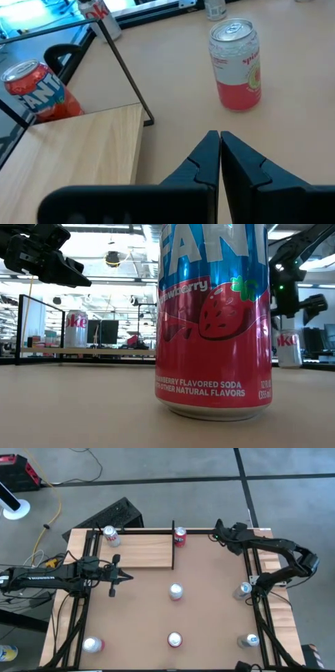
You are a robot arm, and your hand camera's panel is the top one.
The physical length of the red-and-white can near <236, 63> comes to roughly 13.2 centimetres.
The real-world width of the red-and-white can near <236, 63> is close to 6.4 centimetres.
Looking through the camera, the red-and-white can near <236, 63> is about 27.7 centimetres away.
